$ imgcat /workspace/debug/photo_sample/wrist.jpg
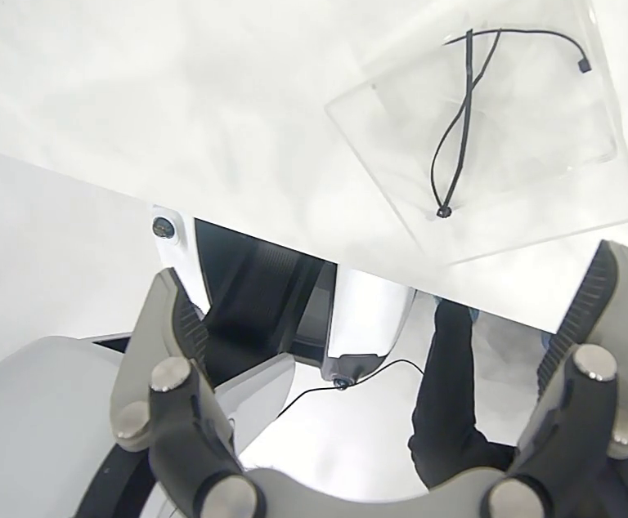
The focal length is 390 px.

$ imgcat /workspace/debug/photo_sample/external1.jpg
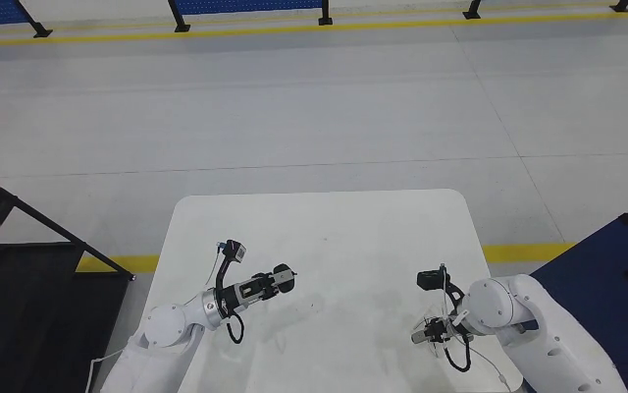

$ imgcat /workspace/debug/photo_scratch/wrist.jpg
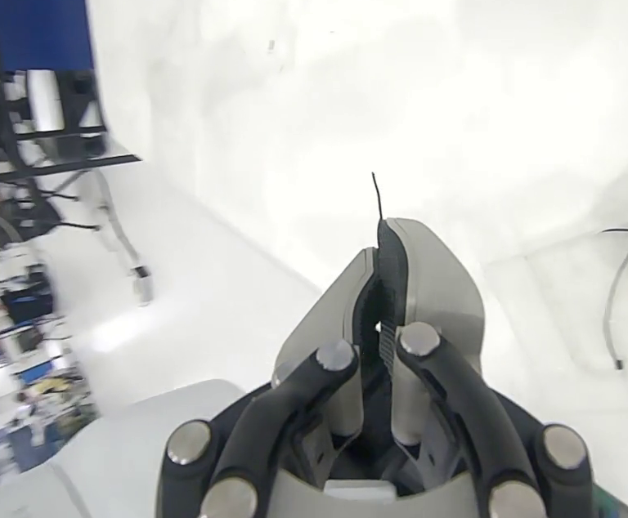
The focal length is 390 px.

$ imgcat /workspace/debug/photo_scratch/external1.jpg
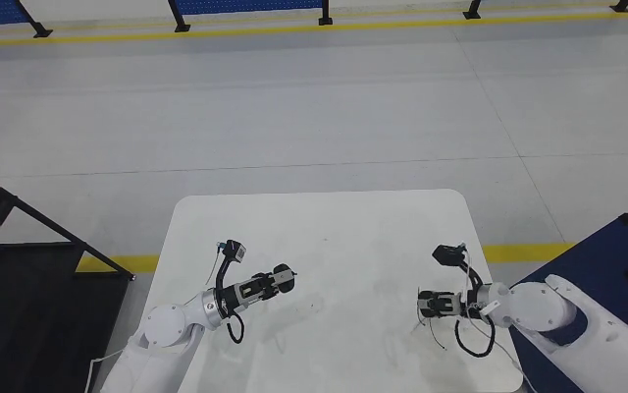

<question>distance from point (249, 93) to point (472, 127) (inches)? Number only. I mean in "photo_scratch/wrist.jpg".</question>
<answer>9.2</answer>
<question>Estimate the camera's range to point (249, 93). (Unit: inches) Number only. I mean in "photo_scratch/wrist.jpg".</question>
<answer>14.9</answer>
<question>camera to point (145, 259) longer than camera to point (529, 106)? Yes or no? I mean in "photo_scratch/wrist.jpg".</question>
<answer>yes</answer>
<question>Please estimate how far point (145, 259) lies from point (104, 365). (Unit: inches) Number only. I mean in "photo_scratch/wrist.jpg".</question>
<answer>72.9</answer>
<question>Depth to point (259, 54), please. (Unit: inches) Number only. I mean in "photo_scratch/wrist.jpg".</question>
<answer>13.7</answer>
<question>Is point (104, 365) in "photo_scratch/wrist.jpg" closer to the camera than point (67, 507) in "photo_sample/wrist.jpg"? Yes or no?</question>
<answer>no</answer>
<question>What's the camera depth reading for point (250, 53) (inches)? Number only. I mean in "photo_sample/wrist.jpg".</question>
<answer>7.3</answer>
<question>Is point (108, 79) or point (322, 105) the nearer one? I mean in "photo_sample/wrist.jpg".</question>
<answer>point (322, 105)</answer>
